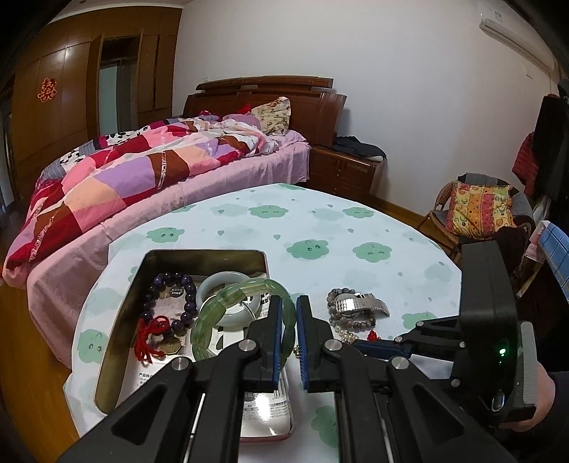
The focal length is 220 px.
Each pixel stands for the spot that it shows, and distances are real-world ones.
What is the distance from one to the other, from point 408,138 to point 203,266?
73.25 inches

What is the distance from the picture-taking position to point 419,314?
23.9 centimetres

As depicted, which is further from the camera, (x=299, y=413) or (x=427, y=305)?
(x=427, y=305)

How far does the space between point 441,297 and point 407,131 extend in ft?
5.646

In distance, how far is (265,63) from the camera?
166.4 cm

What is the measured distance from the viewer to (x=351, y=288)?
274mm

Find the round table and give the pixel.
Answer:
(320, 228)

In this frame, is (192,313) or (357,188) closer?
(192,313)

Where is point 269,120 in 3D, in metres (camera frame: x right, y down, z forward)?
(-0.140, -0.997, 1.545)

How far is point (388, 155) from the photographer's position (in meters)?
1.616

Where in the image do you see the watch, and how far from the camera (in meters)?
(359, 304), 0.231 meters

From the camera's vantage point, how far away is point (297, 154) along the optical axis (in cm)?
146.2

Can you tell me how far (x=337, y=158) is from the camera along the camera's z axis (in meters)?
1.498

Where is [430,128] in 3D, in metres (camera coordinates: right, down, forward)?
(1.158, -0.944, 1.303)

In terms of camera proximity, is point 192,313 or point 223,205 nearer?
point 192,313

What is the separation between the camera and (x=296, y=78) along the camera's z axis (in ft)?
4.995

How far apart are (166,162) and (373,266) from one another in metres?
0.904

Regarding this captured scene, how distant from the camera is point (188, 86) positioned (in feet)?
7.476

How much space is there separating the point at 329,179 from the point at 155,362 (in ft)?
5.375

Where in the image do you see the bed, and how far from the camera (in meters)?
(149, 167), 0.730 meters

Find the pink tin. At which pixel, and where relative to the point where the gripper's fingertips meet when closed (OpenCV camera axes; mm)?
[120, 320], offset (-151, 33, 17)
